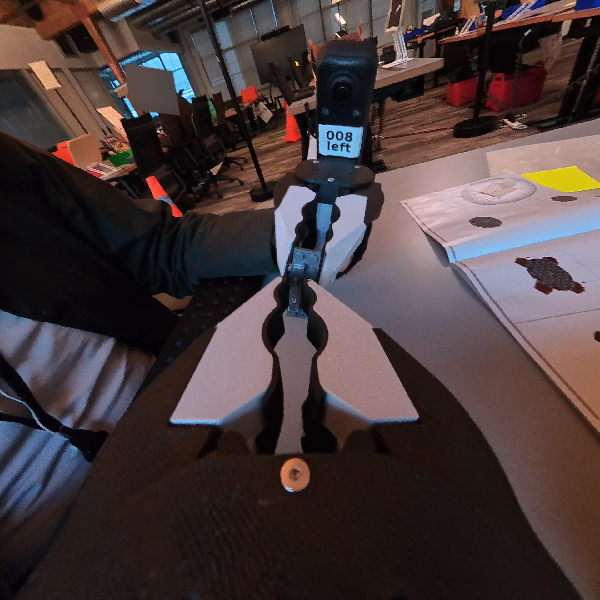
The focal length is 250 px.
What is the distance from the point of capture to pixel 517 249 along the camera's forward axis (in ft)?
0.920

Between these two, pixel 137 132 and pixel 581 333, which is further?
pixel 137 132

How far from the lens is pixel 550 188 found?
34.4 centimetres

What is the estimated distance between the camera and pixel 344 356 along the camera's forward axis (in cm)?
8.3

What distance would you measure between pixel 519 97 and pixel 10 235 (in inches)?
162.60

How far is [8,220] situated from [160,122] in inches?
139.75

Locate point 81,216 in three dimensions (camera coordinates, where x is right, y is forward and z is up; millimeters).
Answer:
(-271, 312, 104)

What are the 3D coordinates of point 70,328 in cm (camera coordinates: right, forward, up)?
(-26.3, 28.9, -3.3)

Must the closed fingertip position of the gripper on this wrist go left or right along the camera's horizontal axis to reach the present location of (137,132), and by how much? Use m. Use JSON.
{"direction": "left", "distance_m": 1.237}

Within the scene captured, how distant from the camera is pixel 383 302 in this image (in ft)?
0.911

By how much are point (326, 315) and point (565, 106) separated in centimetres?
350.8

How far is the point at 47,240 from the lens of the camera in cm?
28.2

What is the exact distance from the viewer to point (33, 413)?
0.238 metres

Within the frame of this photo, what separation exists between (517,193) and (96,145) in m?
3.240

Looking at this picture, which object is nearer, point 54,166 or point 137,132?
point 54,166

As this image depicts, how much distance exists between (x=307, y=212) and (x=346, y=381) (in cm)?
15.8

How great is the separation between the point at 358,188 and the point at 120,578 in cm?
24.0

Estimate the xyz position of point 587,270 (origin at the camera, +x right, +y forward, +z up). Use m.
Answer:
(0.269, 0.235, 0.028)

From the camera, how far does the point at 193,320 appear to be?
0.311 meters

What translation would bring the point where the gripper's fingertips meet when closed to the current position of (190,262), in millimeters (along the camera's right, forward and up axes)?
(-160, 218, 41)

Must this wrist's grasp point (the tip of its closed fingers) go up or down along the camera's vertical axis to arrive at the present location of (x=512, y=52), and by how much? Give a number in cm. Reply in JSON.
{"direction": "up", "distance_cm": 236.3}

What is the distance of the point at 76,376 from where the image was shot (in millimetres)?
287

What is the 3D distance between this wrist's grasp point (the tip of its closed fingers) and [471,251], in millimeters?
247

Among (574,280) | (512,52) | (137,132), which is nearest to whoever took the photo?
(574,280)

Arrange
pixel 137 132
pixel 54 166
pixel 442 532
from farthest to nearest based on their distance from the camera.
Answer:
pixel 137 132
pixel 54 166
pixel 442 532

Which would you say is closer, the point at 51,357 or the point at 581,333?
the point at 581,333

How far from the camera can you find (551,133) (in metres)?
0.472
